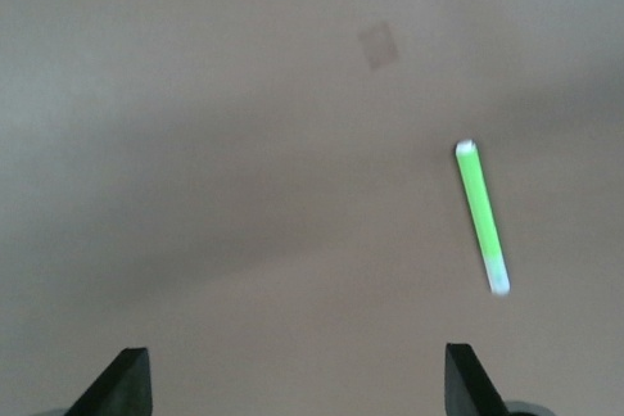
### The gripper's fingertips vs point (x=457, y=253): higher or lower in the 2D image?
lower

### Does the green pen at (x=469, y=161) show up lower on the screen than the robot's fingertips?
no

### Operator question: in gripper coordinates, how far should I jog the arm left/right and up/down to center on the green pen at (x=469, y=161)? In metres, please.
right 0.116m; up 0.047m

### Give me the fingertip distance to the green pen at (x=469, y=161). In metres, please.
0.255m

